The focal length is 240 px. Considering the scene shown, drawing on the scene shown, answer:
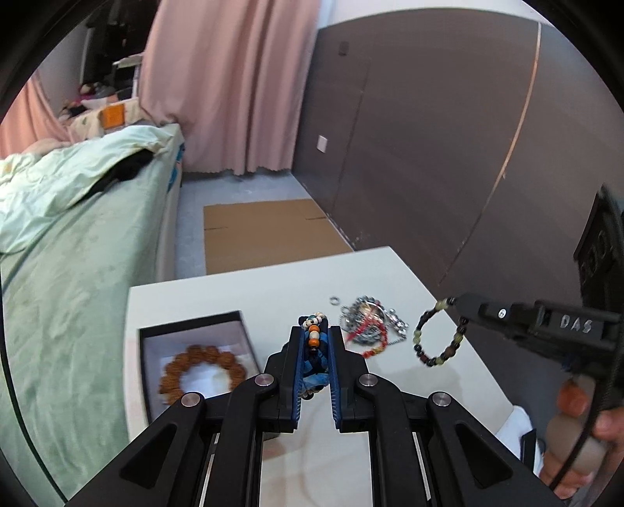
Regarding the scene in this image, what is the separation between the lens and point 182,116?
108.7 centimetres

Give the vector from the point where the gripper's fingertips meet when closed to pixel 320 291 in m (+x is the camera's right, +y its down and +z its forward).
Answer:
(0.009, -0.007, 0.204)

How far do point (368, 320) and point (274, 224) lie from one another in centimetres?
101.8

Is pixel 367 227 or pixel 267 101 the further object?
pixel 267 101

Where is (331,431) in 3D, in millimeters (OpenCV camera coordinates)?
(17, 157, 199)

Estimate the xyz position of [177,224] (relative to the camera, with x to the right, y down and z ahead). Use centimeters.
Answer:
(-71.8, -24.9, 110.2)

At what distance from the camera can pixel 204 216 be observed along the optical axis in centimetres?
118.8

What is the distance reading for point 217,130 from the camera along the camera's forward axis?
1.257 m

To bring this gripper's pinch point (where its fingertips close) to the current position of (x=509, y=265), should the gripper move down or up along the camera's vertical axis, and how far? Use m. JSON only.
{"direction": "up", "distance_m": 0.051}

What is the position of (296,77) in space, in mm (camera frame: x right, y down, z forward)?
(-115, -1261, 1185)

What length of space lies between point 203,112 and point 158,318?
144.8 cm

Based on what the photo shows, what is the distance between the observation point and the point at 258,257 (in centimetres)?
102.5

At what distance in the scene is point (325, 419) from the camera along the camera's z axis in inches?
8.18

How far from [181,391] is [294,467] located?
0.125 metres

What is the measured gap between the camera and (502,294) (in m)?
0.519

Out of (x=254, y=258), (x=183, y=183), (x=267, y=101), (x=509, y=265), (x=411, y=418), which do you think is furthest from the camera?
(x=183, y=183)

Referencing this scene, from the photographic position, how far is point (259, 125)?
1336mm

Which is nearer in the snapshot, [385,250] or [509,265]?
[385,250]

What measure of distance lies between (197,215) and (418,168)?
1101 mm

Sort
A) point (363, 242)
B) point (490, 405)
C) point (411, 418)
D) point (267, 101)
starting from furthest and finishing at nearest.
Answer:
point (267, 101) → point (363, 242) → point (490, 405) → point (411, 418)

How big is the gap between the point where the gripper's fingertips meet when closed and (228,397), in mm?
65

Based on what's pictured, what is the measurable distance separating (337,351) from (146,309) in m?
0.271

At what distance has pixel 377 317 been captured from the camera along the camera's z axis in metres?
0.305

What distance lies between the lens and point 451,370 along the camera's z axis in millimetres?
263

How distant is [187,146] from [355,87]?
42.66 inches

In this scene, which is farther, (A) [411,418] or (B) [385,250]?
(B) [385,250]

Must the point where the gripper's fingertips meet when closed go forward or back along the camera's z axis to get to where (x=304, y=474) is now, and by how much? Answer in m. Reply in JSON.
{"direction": "forward", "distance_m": 0.031}
